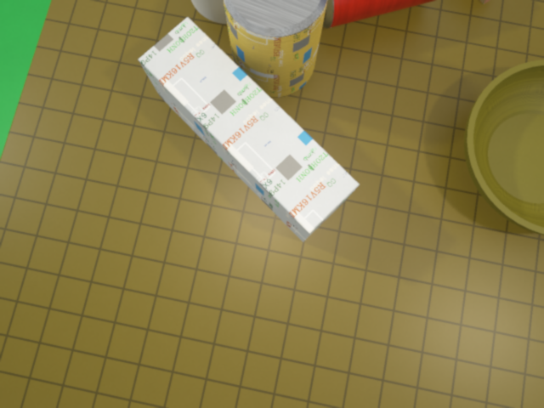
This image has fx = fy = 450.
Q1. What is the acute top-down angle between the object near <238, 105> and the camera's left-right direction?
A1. Roughly 46°

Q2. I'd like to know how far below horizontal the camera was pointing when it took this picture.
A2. Roughly 80°

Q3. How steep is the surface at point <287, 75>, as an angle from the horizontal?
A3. Roughly 90°

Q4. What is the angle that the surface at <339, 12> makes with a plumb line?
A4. Roughly 13°

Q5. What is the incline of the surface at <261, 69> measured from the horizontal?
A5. Roughly 90°

